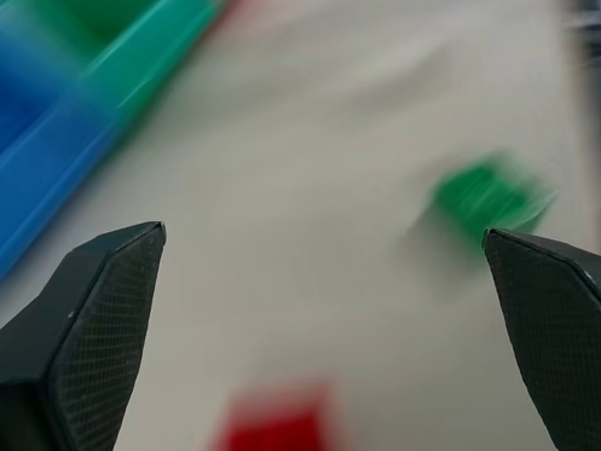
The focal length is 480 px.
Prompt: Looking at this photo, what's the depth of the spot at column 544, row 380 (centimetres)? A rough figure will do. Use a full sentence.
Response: Measured from the camera, the spot at column 544, row 380 is 8 centimetres away.

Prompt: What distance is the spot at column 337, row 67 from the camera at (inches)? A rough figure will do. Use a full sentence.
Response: From where the picture was taken, the spot at column 337, row 67 is about 11 inches away.

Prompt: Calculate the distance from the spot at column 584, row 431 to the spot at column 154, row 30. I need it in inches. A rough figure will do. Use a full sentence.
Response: In the real scene, the spot at column 584, row 431 and the spot at column 154, row 30 are separated by 10 inches, point to point.

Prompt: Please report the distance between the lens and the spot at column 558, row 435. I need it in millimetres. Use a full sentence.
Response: Relative to the camera, the spot at column 558, row 435 sits at a depth of 76 millimetres.

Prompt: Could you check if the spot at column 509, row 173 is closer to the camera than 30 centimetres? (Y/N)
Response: Y

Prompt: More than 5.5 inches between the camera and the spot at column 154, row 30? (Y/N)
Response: Y

